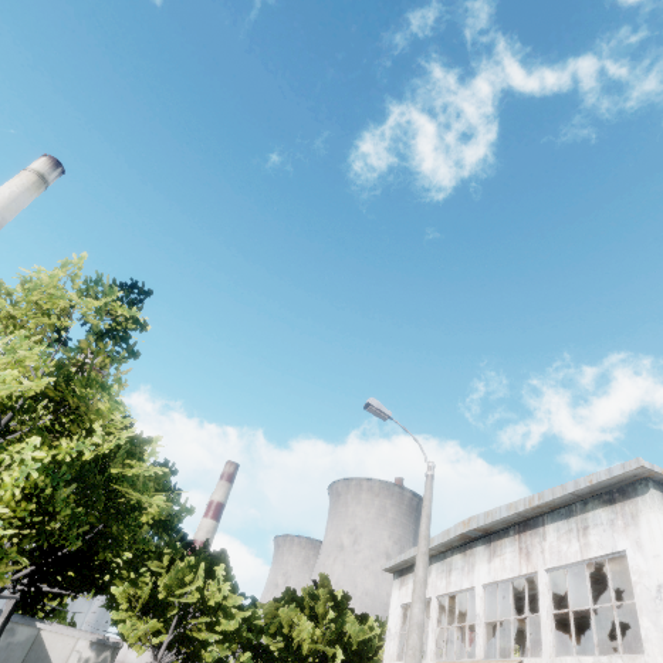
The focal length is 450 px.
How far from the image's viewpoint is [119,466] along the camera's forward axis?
13.0 metres

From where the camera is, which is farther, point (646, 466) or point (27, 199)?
point (27, 199)

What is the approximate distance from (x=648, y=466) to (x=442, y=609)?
19.1 metres

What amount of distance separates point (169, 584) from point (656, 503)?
70.6ft

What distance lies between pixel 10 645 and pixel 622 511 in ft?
85.8

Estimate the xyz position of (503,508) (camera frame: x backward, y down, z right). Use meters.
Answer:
(-18.66, 7.45, 7.31)

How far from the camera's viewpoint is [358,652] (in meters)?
30.2

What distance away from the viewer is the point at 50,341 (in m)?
10.9

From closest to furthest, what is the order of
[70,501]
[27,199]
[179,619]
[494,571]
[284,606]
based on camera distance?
[70,501] < [494,571] < [179,619] < [284,606] < [27,199]

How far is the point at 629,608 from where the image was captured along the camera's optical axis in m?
19.8

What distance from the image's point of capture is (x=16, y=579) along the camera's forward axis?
11.8 metres

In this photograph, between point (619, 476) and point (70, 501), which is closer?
point (70, 501)

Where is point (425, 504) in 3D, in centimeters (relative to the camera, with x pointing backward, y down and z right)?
(-1291, 496, 276)

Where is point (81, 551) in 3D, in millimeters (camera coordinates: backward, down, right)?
(-12667, 5796, -6475)

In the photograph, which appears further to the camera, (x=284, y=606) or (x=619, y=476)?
(x=284, y=606)

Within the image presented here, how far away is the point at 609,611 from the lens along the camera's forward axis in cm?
2069

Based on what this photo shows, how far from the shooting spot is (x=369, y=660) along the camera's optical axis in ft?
98.5

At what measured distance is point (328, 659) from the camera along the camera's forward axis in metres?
28.8

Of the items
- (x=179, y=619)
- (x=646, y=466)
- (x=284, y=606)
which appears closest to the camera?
(x=646, y=466)

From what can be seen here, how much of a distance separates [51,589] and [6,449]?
12.9 feet

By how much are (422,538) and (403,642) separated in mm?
17812

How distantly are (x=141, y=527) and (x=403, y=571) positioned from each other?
17797 millimetres

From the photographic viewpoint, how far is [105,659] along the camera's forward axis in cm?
2248
